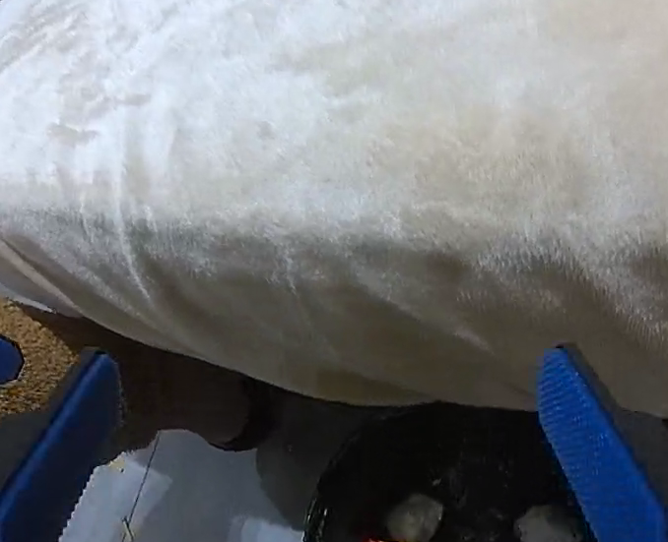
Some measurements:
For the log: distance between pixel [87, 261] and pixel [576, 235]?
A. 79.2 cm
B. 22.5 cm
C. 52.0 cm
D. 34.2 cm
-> B
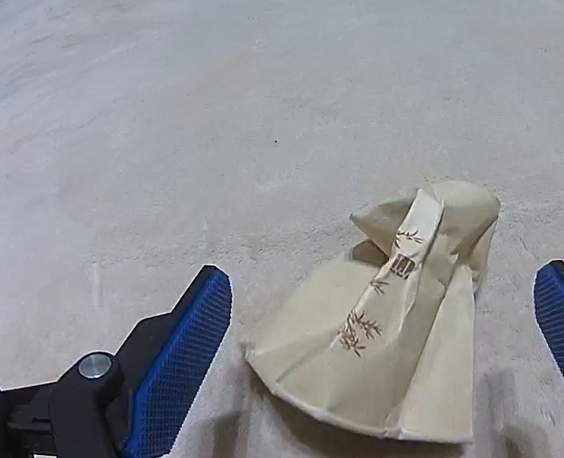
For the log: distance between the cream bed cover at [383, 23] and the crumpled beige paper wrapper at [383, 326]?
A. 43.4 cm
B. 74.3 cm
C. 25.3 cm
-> C
